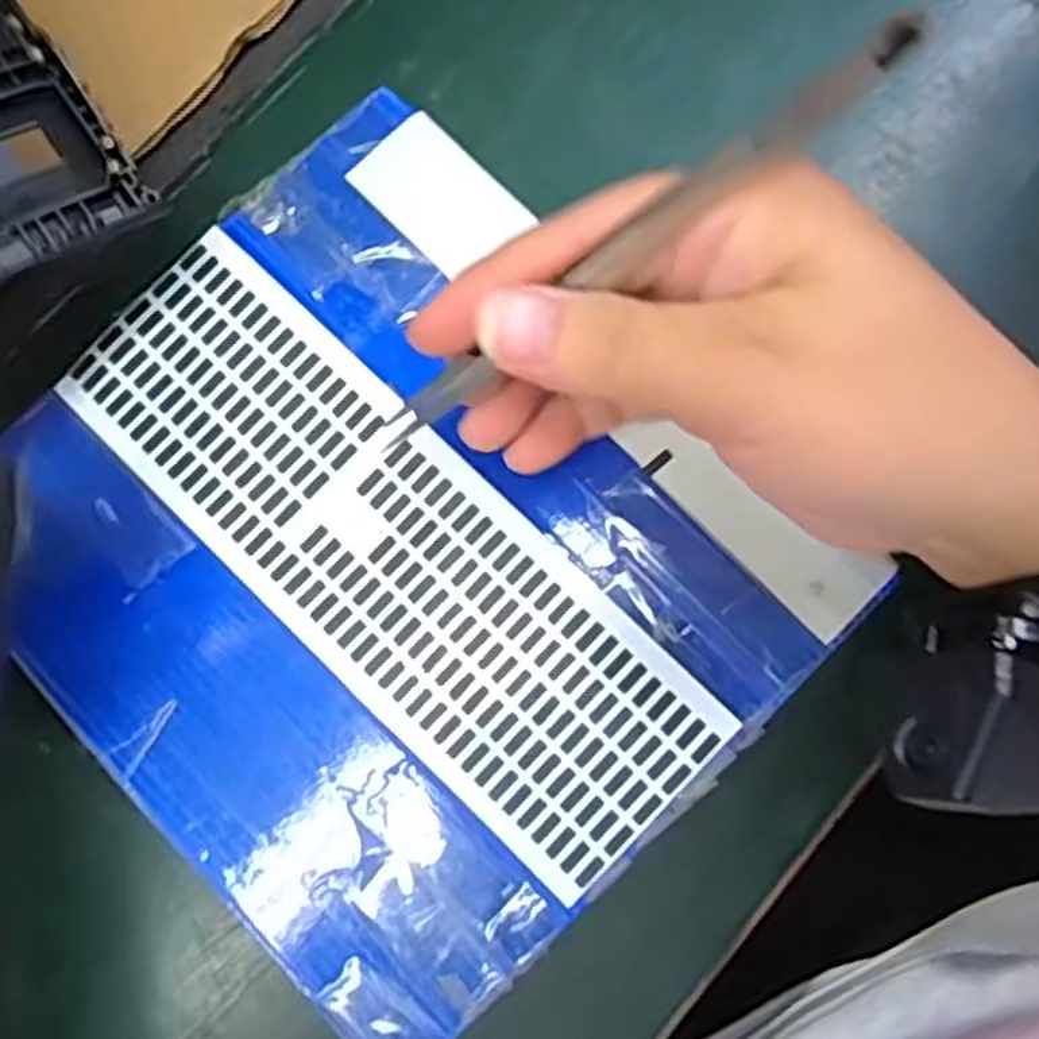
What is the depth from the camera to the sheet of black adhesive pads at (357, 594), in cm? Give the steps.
Edge pixels: (137, 297), (654, 819)
True size across the view ≈ 20.0 cm
Size in pixels = √((654 - 137)² + (819 - 297)²) = 735 px
Focal length ≈ 910 px
Depth = focal length × true size / size in pixels = 910 × 20.0 / 735 = 24.8 cm
